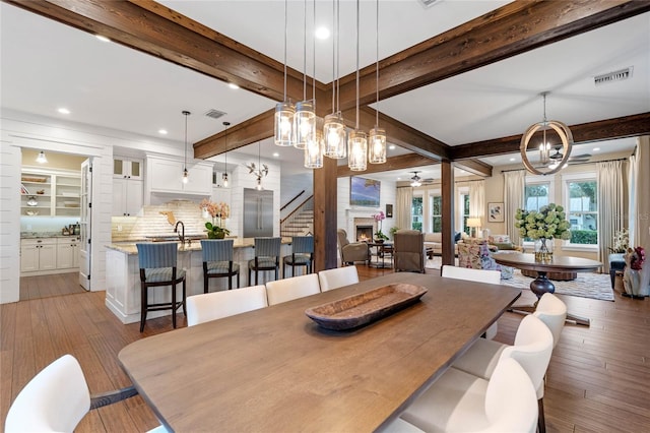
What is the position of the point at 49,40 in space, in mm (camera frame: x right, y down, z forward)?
(-2482, -1586, 2629)

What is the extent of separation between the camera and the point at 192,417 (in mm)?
795

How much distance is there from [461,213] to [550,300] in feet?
30.4

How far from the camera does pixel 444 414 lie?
48.6 inches

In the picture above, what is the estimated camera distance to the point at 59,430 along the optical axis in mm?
867

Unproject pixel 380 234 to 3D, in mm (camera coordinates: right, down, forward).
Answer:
(1599, 513, 8438)

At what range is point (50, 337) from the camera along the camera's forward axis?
3.14m

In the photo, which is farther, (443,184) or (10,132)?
(443,184)

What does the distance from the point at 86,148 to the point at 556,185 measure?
433 inches

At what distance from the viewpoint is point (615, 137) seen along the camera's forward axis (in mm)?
4688

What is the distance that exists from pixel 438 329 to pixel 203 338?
1.12 meters

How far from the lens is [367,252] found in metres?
8.13

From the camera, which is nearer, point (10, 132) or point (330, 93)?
point (330, 93)

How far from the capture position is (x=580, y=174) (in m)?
7.76

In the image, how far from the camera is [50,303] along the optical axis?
14.4ft

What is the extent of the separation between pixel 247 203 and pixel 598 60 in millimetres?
6318

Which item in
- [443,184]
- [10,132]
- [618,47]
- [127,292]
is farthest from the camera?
[443,184]

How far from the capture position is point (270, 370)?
105cm

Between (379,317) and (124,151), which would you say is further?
(124,151)

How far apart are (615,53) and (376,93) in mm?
2275

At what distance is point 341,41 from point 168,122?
358cm

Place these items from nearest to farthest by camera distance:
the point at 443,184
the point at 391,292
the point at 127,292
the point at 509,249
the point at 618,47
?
1. the point at 391,292
2. the point at 618,47
3. the point at 127,292
4. the point at 443,184
5. the point at 509,249

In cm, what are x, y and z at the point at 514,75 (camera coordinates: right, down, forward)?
(209, -155, 322)
